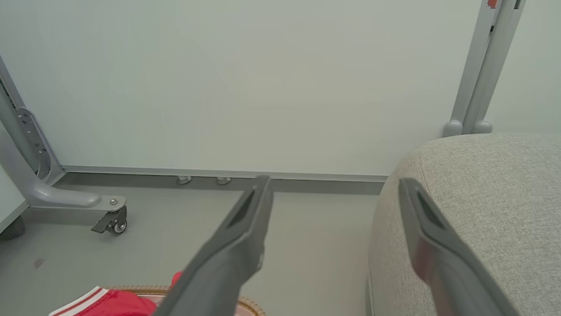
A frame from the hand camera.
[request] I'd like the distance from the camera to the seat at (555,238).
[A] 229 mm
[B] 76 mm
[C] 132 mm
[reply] A
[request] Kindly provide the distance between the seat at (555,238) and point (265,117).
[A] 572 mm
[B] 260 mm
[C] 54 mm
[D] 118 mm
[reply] A
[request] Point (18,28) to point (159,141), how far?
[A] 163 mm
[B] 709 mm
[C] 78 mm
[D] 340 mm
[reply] D
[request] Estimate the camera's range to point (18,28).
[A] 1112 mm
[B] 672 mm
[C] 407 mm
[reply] B
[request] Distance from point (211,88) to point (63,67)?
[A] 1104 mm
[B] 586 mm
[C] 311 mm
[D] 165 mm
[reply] C
